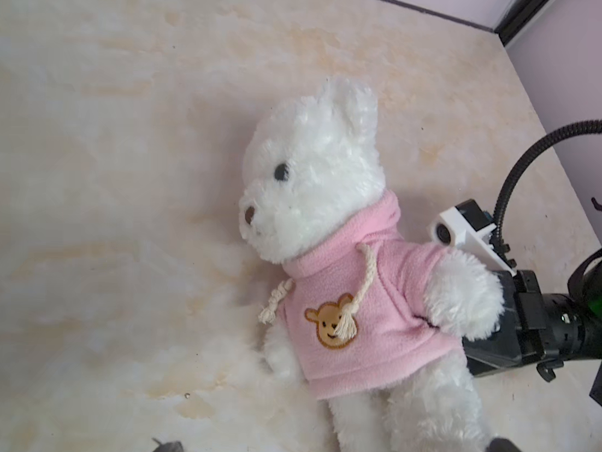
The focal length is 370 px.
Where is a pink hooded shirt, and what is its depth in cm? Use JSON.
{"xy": [396, 342], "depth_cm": 23.2}
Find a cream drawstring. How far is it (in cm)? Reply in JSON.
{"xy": [345, 327], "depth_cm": 24.0}
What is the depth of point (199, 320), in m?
0.293
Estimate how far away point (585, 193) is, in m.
0.697
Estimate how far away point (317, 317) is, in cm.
25.2
